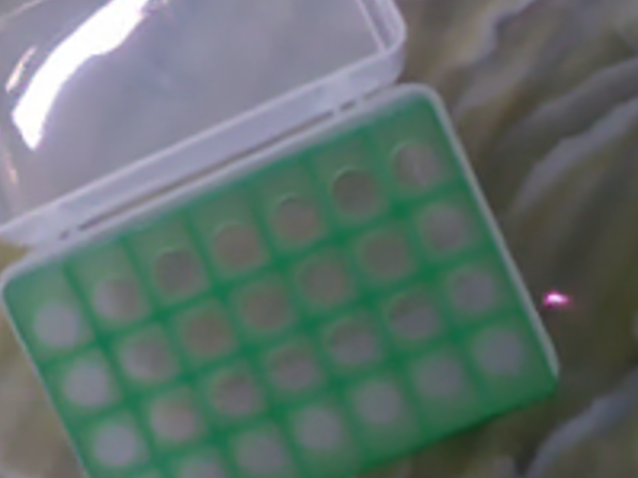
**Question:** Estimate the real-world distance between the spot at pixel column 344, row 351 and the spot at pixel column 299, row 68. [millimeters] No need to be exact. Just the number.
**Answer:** 148

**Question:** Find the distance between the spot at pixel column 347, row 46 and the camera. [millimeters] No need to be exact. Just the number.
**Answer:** 492

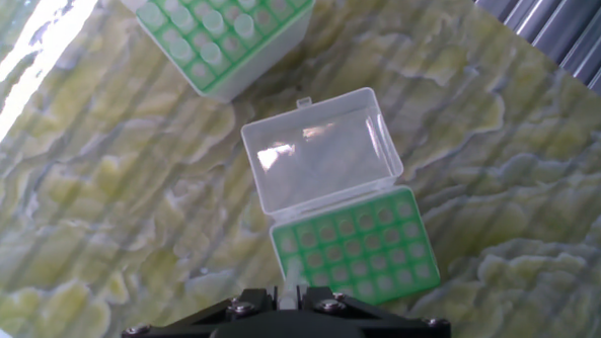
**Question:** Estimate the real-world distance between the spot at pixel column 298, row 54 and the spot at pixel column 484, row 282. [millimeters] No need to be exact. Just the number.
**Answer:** 328

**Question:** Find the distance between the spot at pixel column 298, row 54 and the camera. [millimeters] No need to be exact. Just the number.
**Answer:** 502

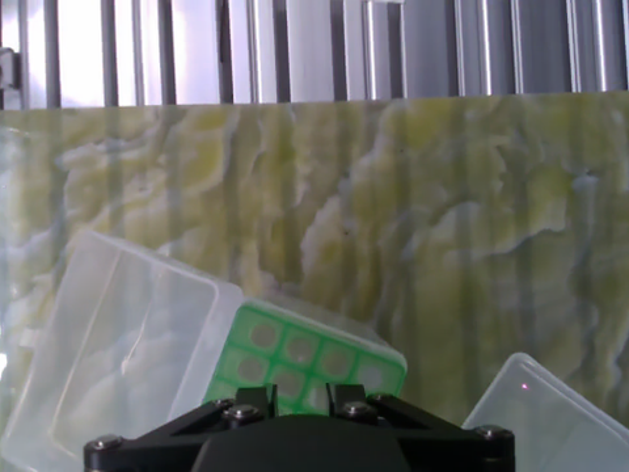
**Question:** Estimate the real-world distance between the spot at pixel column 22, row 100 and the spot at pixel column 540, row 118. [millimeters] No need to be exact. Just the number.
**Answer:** 356

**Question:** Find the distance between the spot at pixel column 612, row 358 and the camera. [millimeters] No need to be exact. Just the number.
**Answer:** 405

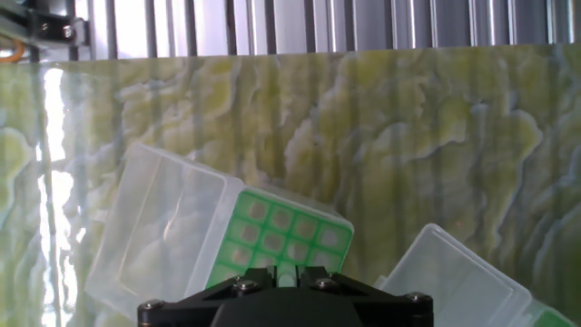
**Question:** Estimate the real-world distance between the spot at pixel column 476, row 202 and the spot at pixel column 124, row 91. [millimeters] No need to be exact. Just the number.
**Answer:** 367

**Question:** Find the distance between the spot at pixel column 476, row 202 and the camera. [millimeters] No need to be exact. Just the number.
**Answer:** 412

